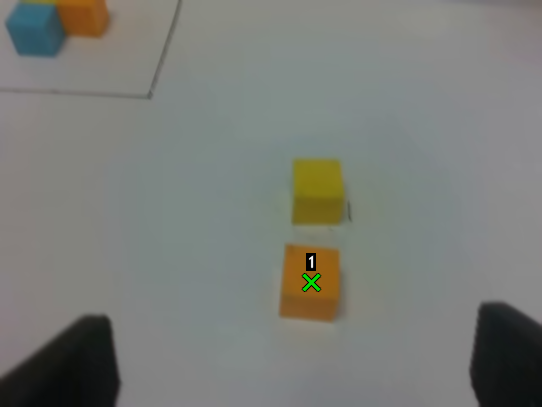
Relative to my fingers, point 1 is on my right.
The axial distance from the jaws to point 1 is 209 mm.
